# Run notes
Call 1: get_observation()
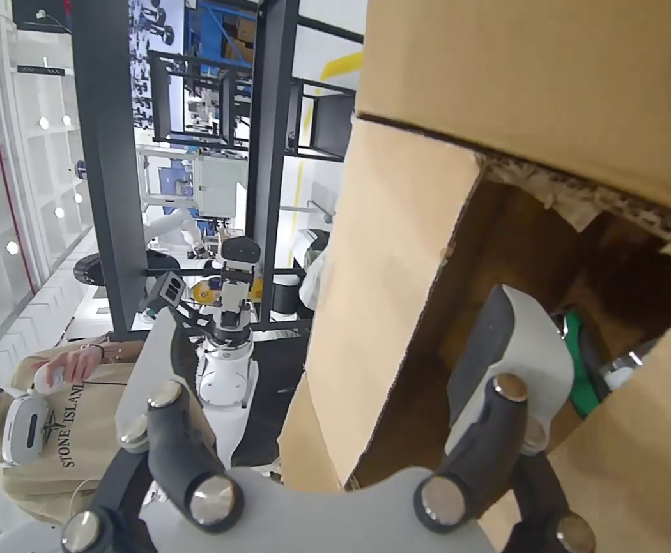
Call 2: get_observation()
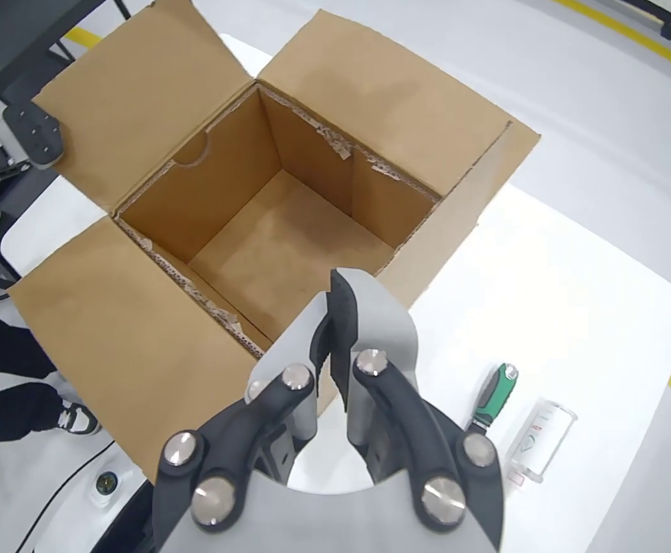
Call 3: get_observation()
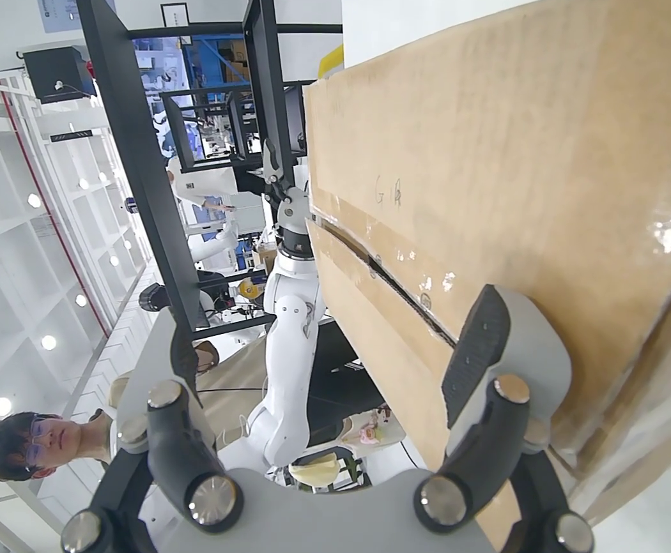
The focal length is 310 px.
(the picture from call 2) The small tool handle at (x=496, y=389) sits 378 mm from the camera.
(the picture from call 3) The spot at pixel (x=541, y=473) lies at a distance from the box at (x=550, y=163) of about 80 mm.
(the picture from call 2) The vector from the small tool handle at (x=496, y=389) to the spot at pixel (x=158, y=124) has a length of 508 mm.
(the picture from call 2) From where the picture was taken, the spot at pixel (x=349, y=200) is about 428 mm away.
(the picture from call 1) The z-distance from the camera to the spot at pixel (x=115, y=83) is 596 mm.
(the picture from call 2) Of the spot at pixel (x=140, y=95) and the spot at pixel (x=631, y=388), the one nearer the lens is the spot at pixel (x=140, y=95).
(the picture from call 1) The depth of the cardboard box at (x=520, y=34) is 82 mm.
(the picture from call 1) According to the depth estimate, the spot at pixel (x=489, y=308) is 94 mm from the camera.
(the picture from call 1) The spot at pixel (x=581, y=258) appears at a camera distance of 206 mm.
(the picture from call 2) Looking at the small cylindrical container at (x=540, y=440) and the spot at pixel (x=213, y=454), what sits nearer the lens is the spot at pixel (x=213, y=454).
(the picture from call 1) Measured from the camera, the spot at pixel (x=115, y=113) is 603 mm away.
